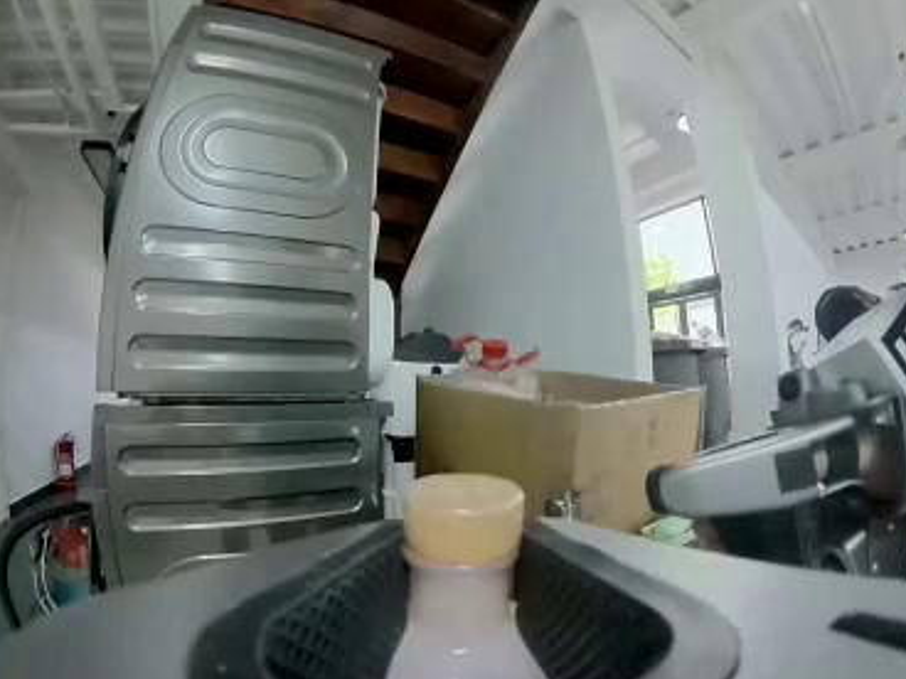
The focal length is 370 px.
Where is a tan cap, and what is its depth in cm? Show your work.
Pixel: (459, 520)
Endpoints: (404, 520), (523, 520)
Apparent size = 523 - 404 = 119 px
Real size: about 3.1 cm
Depth = focal length * real size / apparent size = 370 * 3.1 / 119 = 9.6 cm
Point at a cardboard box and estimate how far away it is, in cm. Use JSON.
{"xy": [592, 436], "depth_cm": 60.7}
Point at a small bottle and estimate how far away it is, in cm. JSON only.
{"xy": [459, 589], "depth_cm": 8.8}
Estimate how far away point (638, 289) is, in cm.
114.0
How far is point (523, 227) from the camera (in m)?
1.56
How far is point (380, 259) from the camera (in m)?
2.19
